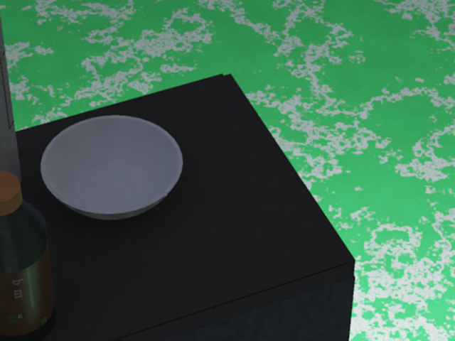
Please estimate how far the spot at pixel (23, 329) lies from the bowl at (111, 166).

19cm.

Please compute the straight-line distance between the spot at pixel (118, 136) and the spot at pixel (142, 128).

2cm.

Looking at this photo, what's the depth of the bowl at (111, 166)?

121cm.

